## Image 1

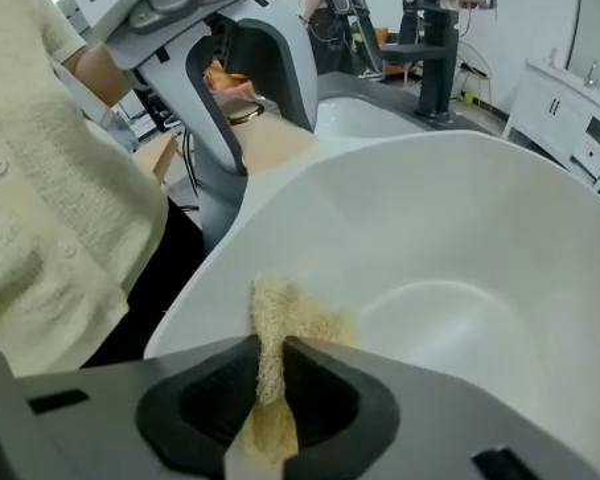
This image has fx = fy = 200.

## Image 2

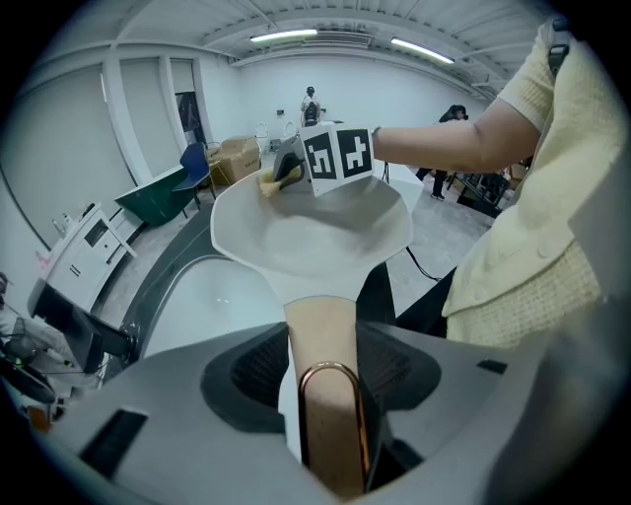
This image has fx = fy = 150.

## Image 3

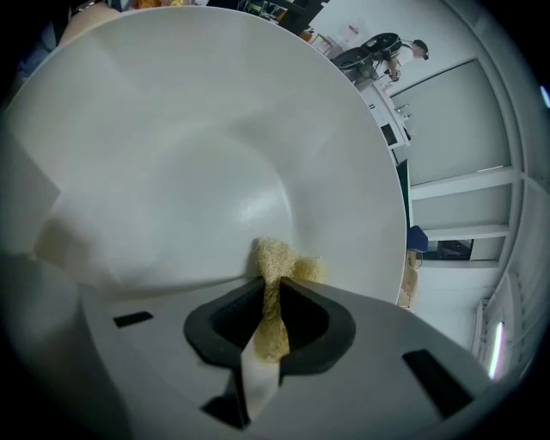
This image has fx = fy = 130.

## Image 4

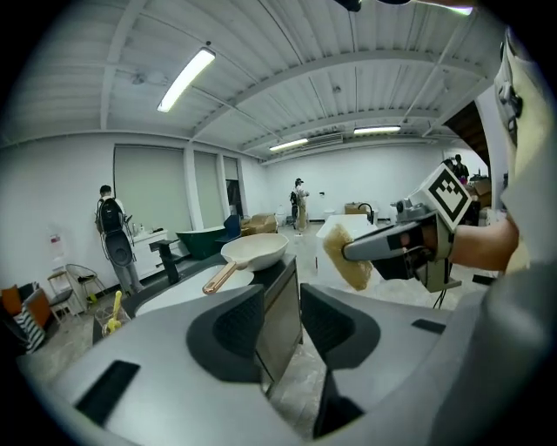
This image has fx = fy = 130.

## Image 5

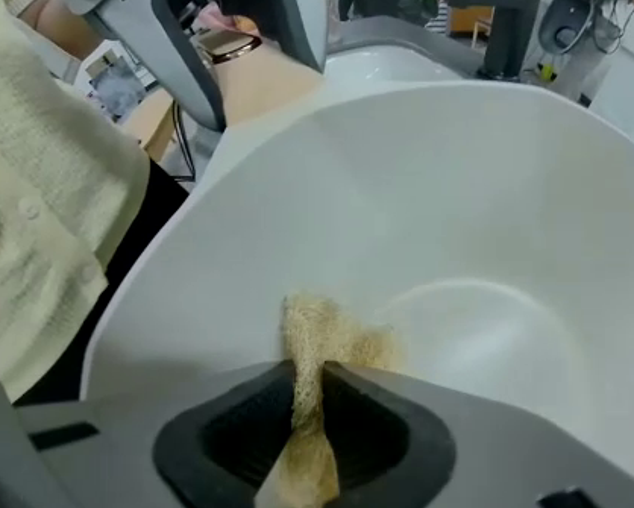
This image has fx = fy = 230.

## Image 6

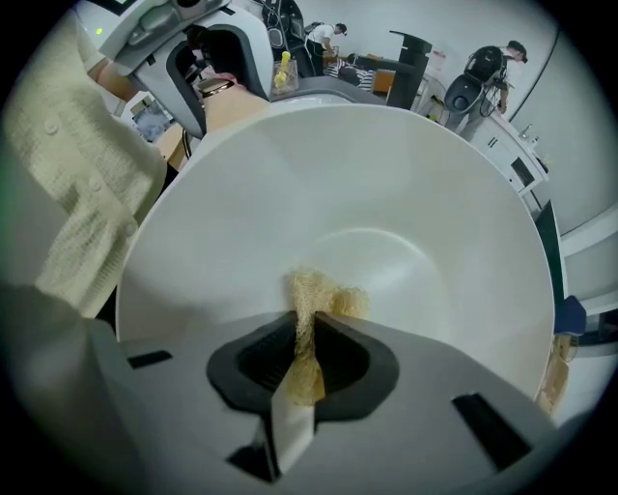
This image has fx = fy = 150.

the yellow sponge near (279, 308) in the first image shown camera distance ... 4.3 inches
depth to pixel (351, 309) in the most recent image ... 4.3 inches
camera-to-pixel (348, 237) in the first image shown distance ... 5.4 inches
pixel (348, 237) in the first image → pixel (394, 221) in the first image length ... 1.3 inches
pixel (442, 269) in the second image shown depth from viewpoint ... 47.0 inches
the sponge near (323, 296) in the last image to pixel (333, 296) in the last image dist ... 0.3 inches
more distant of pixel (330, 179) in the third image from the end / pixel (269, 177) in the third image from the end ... Pixel (269, 177) in the third image from the end
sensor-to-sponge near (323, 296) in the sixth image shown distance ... 4.4 inches
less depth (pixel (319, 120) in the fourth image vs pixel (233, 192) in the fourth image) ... Pixel (319, 120) in the fourth image
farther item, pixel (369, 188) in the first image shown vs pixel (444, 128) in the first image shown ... Pixel (444, 128) in the first image shown
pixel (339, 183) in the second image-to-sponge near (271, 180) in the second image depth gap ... 4.8 inches
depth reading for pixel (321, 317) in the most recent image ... 3.7 inches
